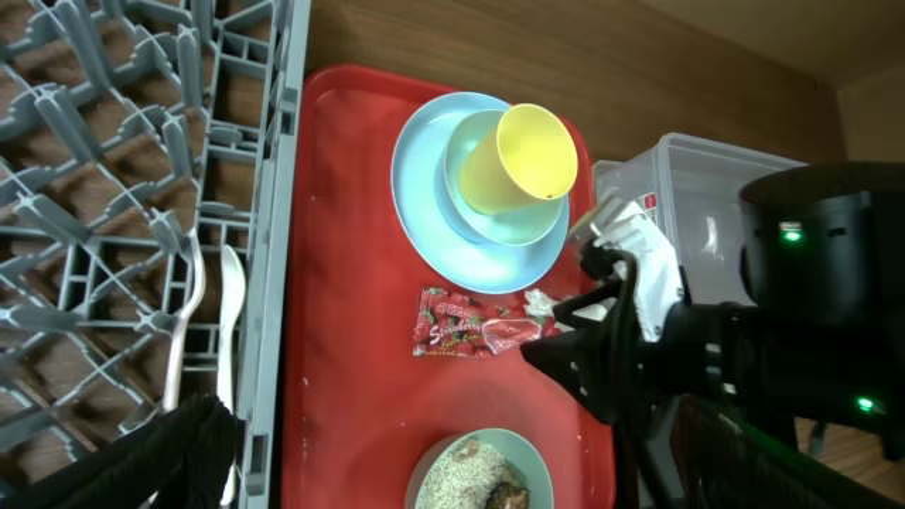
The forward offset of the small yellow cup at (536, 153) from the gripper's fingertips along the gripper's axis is 0.281 meters.
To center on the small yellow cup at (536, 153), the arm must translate right.
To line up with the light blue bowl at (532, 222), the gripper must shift right.
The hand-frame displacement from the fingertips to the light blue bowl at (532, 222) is 0.069 meters right, 0.078 meters down and 0.302 meters forward.
